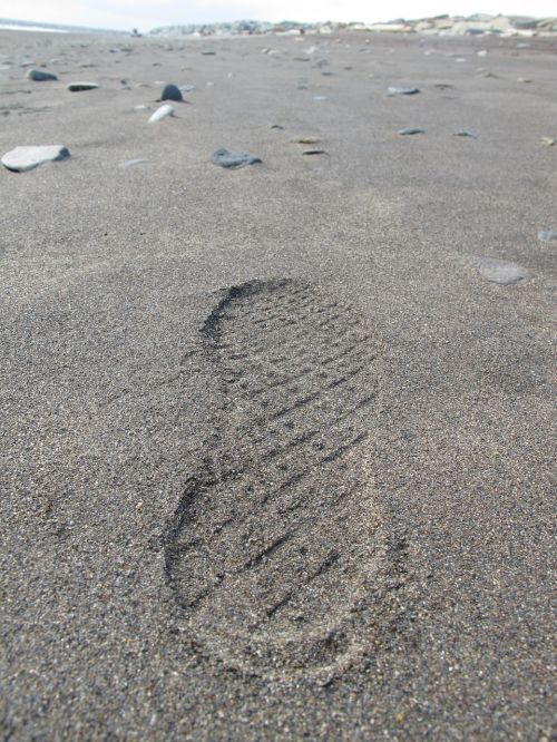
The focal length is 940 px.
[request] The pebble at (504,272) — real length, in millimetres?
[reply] Around 39 mm.
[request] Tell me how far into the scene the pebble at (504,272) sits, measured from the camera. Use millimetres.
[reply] Around 687 mm.
